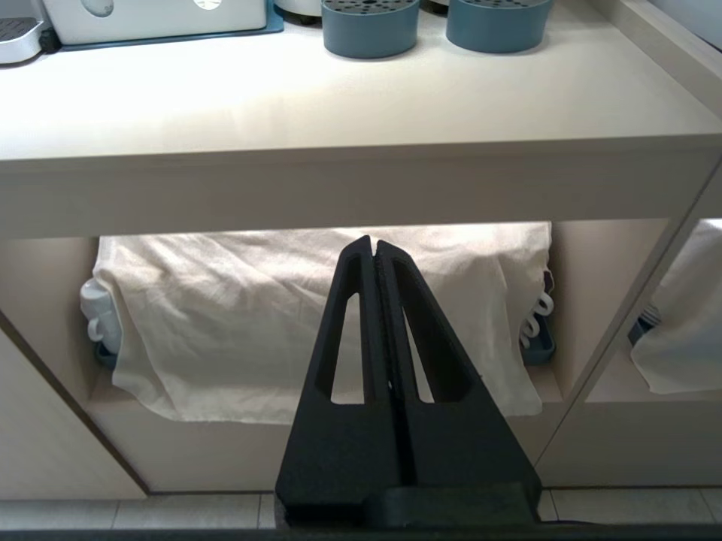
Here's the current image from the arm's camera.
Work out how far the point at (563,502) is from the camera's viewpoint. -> 110.0 cm
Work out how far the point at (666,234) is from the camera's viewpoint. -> 56.4 cm
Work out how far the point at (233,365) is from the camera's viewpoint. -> 82.6 cm
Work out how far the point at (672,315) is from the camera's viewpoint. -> 84.8 cm
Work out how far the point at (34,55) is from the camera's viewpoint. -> 61.8 cm
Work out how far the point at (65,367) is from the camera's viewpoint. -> 75.2 cm
